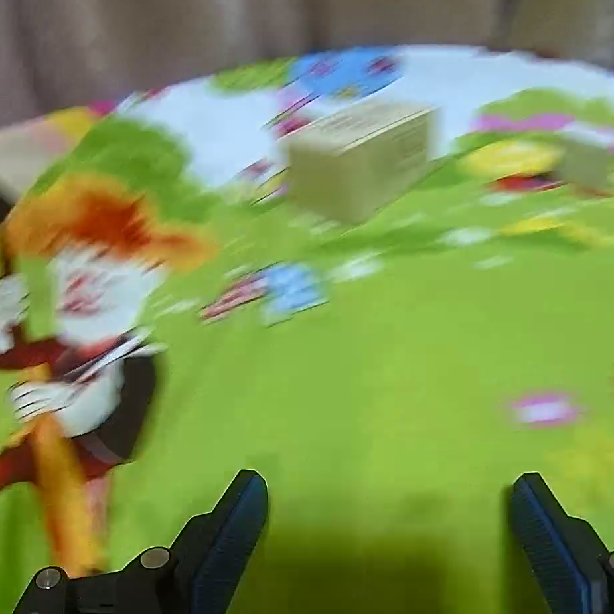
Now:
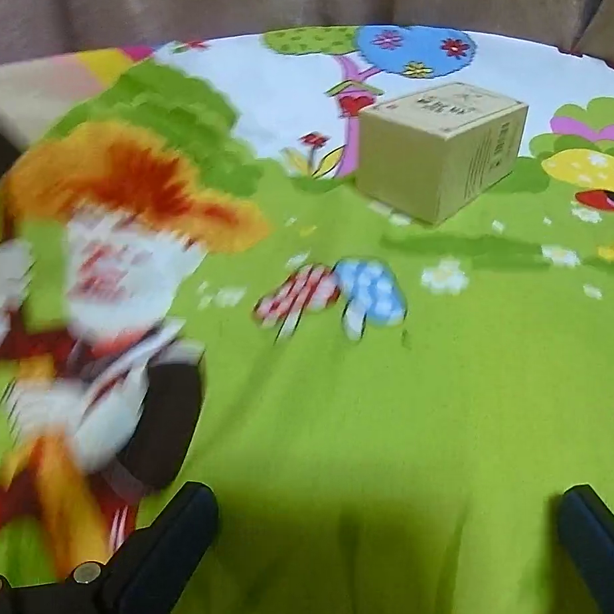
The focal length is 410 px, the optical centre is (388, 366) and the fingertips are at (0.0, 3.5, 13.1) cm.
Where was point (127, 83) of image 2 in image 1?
[94, 139]
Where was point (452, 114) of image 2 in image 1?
[354, 130]
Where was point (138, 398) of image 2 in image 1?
[114, 387]
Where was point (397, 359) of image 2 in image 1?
[315, 336]
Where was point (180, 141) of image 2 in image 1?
[141, 184]
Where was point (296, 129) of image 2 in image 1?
[243, 159]
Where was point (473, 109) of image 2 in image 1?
[375, 123]
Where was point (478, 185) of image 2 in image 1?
[399, 186]
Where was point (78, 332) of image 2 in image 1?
[66, 340]
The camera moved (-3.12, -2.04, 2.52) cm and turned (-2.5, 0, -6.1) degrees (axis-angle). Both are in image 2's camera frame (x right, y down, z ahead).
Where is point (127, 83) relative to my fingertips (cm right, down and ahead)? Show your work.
Match in image 1: (94, 139)
Lens distortion: too large to triangulate
Depth by eye ≈ 15.4 cm
Right of the camera ≈ -14.8 cm
Down from the camera ≈ -16.1 cm
From the fingertips = (right, down, depth) - fingertips = (-14.8, -16.1, 15.4) - (0.0, 3.5, 13.1) = (-14.8, -19.6, 2.3) cm
Is that point where the fingertips would close? no
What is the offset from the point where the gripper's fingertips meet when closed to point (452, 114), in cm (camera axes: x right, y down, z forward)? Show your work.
Match in image 1: (354, 130)
Lens distortion: too large to triangulate
Depth by eye ≈ 17.0 cm
Right of the camera ≈ 3.1 cm
Down from the camera ≈ -12.2 cm
From the fingertips = (right, down, depth) - fingertips = (3.1, -12.2, 17.0) - (0.0, 3.5, 13.1) = (3.1, -15.7, 3.9) cm
Is that point where the fingertips would close? no
